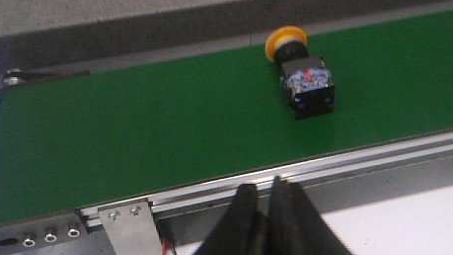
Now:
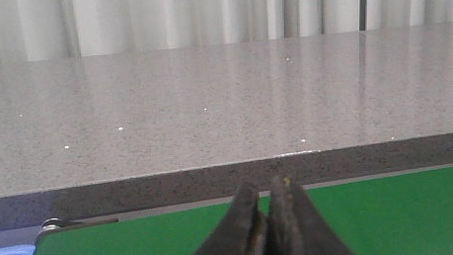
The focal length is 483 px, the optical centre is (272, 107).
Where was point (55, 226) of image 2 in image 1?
[18, 80]
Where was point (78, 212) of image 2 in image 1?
[43, 59]
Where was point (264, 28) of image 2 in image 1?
out of view
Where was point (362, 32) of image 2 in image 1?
out of view
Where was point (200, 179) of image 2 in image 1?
[182, 21]
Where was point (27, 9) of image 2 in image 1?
out of view
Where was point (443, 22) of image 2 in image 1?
out of view
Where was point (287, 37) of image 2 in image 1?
out of view
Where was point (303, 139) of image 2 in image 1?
out of view
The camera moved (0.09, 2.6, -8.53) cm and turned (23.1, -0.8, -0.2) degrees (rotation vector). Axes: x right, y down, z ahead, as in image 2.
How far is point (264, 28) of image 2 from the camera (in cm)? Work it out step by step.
In image 1: out of view, so can't triangulate
Estimated depth ~ 119.3 cm
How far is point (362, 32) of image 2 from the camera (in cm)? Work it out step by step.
In image 1: out of view, so can't triangulate
Estimated depth ~ 123.2 cm
